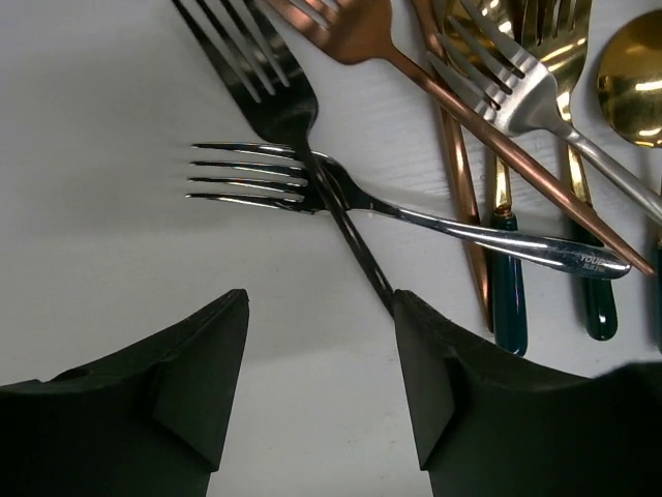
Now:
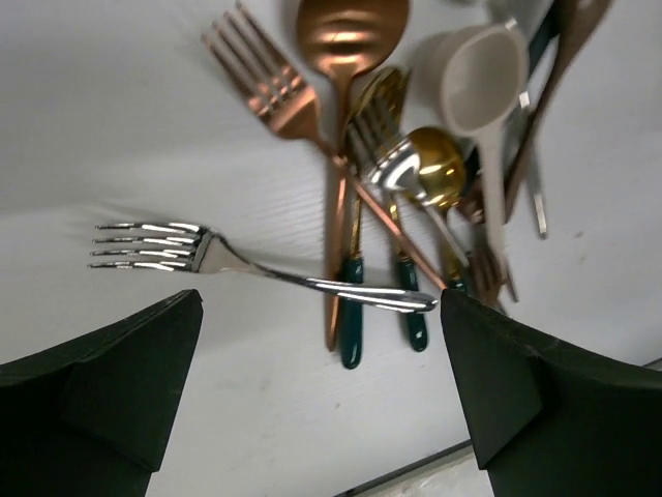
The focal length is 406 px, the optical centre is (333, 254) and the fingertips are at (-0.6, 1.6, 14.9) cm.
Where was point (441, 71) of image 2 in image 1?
out of view
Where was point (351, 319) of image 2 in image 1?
[506, 289]
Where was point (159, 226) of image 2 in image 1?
[255, 150]
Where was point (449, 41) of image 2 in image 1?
out of view
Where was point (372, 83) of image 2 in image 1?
out of view
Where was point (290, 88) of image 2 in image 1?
out of view
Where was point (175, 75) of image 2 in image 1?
out of view
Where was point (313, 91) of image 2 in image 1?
out of view
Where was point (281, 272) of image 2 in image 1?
[410, 213]
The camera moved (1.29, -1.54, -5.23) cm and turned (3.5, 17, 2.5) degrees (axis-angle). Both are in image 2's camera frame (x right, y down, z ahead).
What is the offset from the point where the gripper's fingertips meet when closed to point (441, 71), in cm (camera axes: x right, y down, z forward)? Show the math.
Match in image 1: out of view, so can't triangulate
Estimated depth ≈ 18.6 cm
Right of the camera = (x − centre x) × depth ÷ focal length = (441 − 333) × 18.6 ÷ 406 = 4.9 cm
Down from the camera = (y − centre y) × depth ÷ focal length = (71 − 254) × 18.6 ÷ 406 = -8.4 cm
From the fingertips = (right, down, depth) − fingertips = (4.9, -8.4, 18.6) − (-0.6, 1.6, 14.9) = (5.5, -10.0, 3.7) cm
Between the fingers? no
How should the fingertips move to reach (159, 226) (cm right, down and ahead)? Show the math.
Match in image 1: (255, 150)
Lens distortion: small
Corrected for the turn = (255, 150) rotated by (-3.5, -17, -2.5) degrees = (116, 173)
Parallax in y = 173 − 226 = -53 px
Pixels from centre = 173 − 254 = -81 px
Depth = (focal length × move down − pixels from centre × move ahead) ÷ parallax = (406 × (-1.54) − (-81) × (-5.23)) ÷ (-53) = (-625.24 − 423.63) ÷ (-53) = -1048.87 ÷ (-53) = 19.8 cm
Right of the camera = (x − centre x) × depth ÷ focal length = (159 − 333) × 19.8 ÷ 406 = -8.5 cm
Down from the camera = (y − centre y) × depth ÷ focal length = (226 − 254) × 19.8 ÷ 406 = -1.4 cm
From the fingertips = (right, down, depth) − fingertips = (-8.5, -1.4, 19.8) − (-0.6, 1.6, 14.9) = (-7.9, -3.0, 4.9) cm
Between the fingers? no
